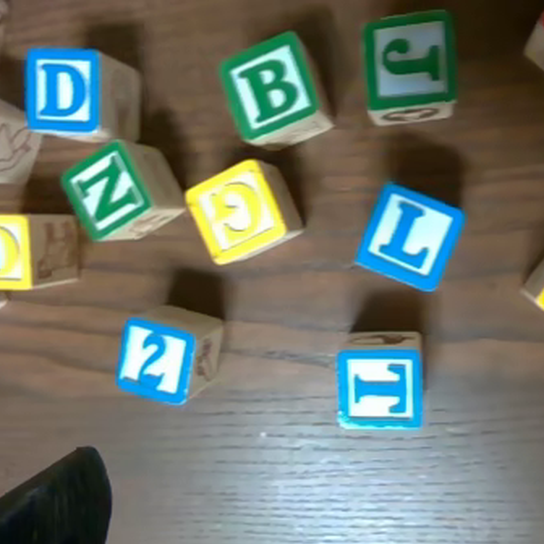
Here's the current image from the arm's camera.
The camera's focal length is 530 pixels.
**Question:** Determine the physical width of the blue-lettered cube at (412, 235).
**Answer:** 3.0 cm

**Question:** depth of the yellow cube at (238, 203)
**Answer:** 19.0 cm

